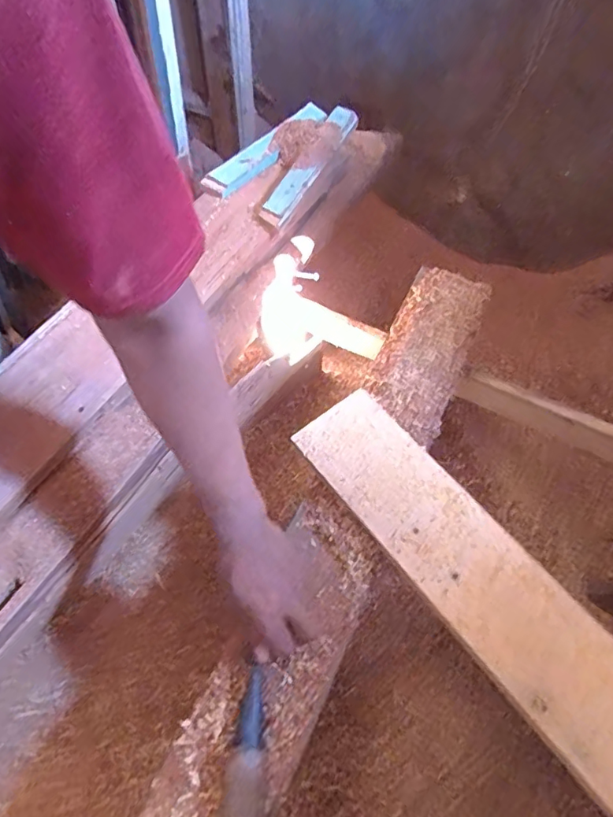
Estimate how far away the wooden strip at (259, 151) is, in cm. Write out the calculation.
Edges: (208, 191), (323, 111)
True size ≈ 21.3 cm
Size in pixels = sqrt((323 - 208)^2 + (191 - 111)^2) = 140 px
Focal length ≈ 520 px
Distance = focal length * true size / size in pixels = 520 * 21.3 / 140 = 79.1 cm
